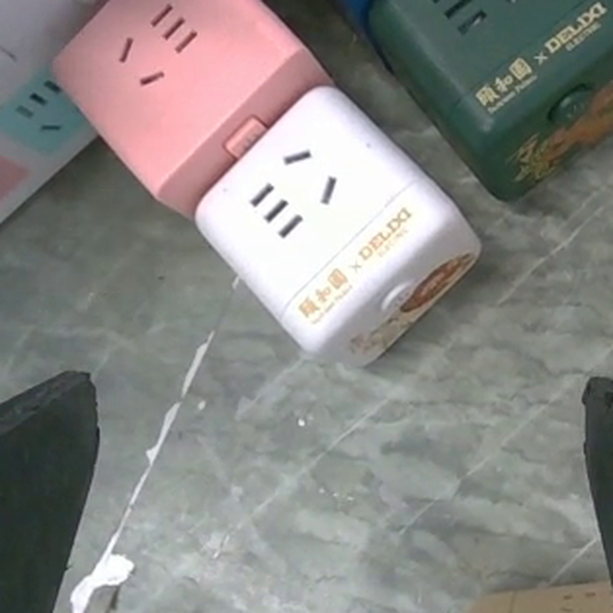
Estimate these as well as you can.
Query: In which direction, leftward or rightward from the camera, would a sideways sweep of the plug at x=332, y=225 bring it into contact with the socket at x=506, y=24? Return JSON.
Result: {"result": "rightward"}
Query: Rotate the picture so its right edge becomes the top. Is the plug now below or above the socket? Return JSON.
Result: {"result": "below"}
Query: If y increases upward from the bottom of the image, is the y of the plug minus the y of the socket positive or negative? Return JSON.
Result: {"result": "negative"}
